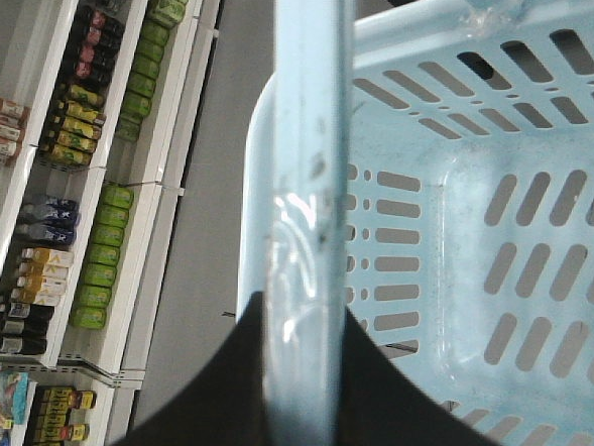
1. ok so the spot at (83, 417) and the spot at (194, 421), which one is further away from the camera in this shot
The spot at (83, 417)
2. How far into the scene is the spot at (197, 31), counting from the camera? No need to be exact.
Approx. 2.6 metres
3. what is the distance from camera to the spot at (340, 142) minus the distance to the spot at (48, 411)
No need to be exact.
Approx. -2.2 metres
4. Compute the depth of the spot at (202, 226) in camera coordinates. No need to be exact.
Approx. 2.3 metres
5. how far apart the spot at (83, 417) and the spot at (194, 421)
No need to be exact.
Approx. 2.6 metres
